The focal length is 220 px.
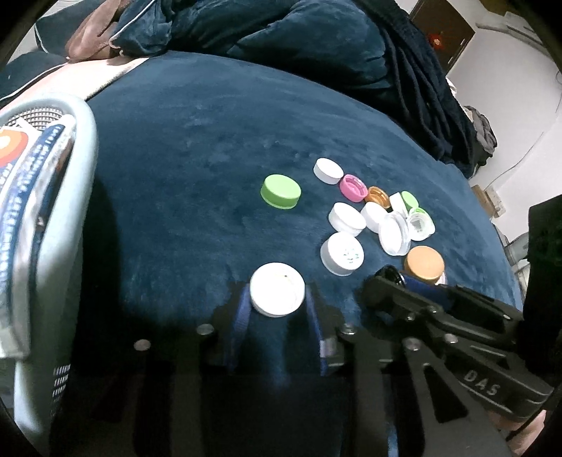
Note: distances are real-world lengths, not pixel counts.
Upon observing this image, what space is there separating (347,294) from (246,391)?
0.09 metres

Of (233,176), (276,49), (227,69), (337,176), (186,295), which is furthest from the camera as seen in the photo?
(276,49)

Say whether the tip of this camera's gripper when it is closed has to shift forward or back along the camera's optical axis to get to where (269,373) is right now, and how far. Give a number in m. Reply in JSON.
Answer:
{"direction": "back", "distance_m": 0.035}

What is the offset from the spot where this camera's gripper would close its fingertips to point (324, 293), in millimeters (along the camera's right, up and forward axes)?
(28, -3, 3)

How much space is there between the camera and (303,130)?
0.26 meters

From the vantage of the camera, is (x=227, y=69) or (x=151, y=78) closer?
(x=151, y=78)

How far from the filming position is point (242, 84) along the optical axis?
31.8cm

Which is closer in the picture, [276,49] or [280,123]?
[280,123]

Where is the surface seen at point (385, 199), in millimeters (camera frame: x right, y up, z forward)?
(115, 38, 217)

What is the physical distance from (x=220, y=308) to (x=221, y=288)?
0.02 m

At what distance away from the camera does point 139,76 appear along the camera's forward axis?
259mm

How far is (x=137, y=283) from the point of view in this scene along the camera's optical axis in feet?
0.32

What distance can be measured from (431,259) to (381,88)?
21.52 inches

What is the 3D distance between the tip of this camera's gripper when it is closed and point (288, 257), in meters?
0.02

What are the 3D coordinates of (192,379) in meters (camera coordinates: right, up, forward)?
(-0.026, -0.043, 0.050)

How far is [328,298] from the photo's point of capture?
133mm

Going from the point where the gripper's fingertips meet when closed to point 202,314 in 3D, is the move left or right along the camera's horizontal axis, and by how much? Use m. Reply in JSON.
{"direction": "left", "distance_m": 0.040}

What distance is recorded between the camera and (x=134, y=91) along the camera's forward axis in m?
0.22

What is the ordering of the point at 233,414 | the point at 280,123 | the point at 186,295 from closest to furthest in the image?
the point at 233,414, the point at 186,295, the point at 280,123

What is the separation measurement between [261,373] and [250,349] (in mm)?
14

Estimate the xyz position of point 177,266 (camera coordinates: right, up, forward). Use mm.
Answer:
(-59, -18, 113)

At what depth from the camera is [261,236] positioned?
0.14 meters

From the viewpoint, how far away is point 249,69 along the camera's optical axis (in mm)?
394

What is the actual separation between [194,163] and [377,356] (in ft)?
0.59

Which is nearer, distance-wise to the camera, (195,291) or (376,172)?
(195,291)

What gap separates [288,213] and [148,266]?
10.5 cm

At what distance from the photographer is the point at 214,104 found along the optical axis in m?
0.24
